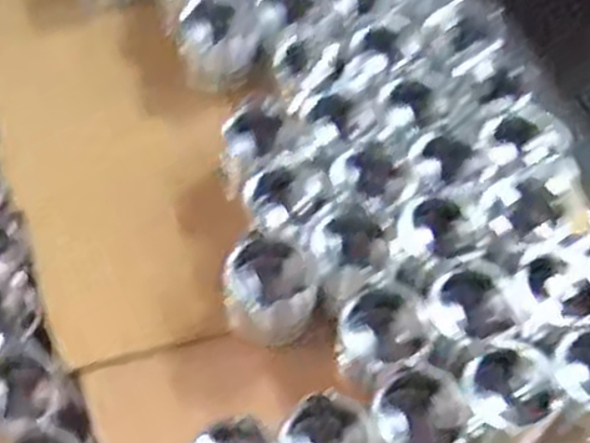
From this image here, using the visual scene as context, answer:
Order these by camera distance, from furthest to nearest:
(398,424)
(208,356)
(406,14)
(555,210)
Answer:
(406,14) > (555,210) > (208,356) > (398,424)

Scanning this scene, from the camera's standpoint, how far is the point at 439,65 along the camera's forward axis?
1.204m

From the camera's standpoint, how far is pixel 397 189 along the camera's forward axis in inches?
44.67

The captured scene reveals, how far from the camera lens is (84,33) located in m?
1.381

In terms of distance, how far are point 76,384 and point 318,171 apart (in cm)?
35.0

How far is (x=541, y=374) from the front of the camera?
997 mm

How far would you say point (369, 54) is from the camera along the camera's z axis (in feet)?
4.081

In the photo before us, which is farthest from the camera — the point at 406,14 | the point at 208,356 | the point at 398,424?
the point at 406,14

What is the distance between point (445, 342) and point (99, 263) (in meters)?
0.390

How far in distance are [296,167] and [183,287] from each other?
0.596 feet

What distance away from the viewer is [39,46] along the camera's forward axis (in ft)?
4.507

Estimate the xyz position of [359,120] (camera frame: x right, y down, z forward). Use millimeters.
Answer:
(77, -120, 1204)

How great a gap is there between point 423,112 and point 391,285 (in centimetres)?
27.4

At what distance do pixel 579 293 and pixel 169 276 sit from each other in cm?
44.3

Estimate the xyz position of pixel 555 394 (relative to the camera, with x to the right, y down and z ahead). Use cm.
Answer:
(26.2, 17.5, 100.0)

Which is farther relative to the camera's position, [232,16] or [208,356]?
[232,16]

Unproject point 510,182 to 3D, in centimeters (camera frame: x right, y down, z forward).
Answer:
(24.4, -4.3, 114.2)

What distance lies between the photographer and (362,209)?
108.7 cm

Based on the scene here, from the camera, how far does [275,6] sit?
127.1 cm

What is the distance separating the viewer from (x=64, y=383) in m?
1.031

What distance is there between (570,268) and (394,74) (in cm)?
32.1

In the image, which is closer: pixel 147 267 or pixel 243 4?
pixel 147 267
